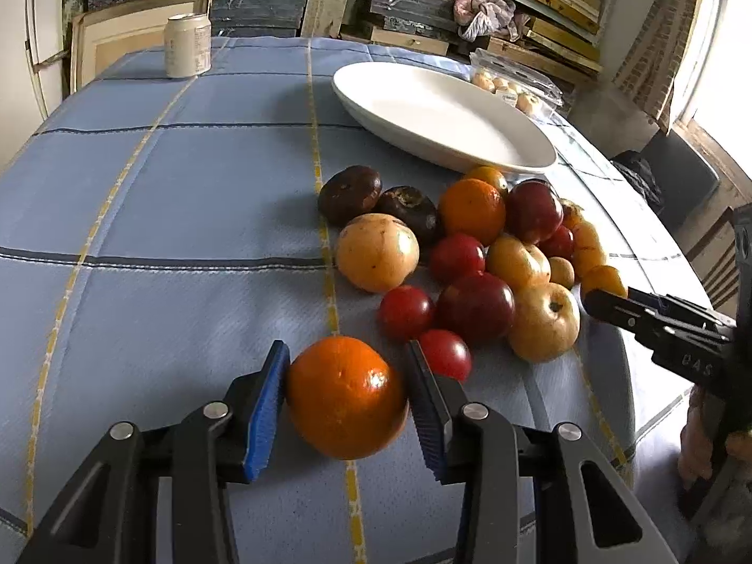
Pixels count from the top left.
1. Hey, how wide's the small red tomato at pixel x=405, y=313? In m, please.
0.027
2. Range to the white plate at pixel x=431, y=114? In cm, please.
34.6
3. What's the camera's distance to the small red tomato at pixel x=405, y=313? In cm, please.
15.0
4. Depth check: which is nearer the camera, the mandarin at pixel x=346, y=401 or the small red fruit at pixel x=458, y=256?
mandarin
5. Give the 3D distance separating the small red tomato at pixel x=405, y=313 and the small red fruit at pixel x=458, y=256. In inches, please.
2.0
